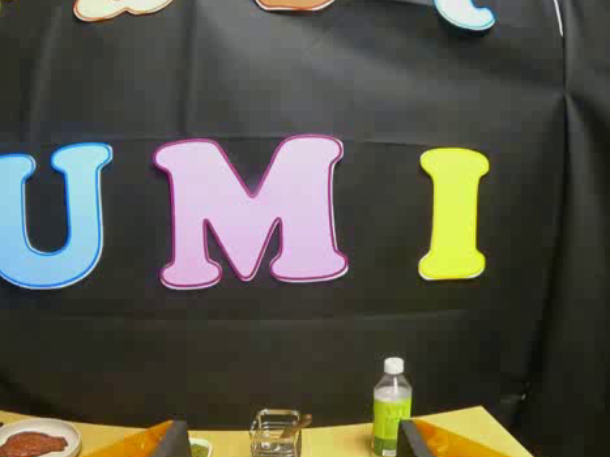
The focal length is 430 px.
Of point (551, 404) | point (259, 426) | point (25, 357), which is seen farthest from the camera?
point (551, 404)

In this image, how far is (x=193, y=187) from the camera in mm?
799

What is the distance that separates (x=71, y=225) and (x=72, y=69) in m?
0.394

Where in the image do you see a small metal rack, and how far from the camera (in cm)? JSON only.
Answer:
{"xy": [276, 443], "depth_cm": 58.4}

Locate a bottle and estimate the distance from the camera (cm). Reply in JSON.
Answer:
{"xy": [389, 408], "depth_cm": 58.7}

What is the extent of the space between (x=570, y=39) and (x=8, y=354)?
171.0cm

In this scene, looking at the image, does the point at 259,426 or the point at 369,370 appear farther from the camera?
the point at 369,370

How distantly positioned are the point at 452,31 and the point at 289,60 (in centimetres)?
41.4

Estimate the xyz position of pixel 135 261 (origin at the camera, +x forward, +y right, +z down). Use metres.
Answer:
(0.791, -0.333, 0.072)

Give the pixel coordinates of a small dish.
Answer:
[197,455]

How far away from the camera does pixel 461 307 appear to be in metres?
0.880

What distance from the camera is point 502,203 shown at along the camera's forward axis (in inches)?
35.15

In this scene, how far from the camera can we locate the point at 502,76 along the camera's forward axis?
35.55 inches

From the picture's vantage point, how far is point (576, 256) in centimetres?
86.6

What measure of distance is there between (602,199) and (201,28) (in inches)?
39.90

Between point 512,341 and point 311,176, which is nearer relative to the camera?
point 311,176

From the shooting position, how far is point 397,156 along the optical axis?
2.806ft

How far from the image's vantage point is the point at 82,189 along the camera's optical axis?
776 mm

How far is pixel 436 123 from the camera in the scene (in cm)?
87.1

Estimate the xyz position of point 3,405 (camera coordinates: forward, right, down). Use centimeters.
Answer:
(77.1, -74.6, 48.4)
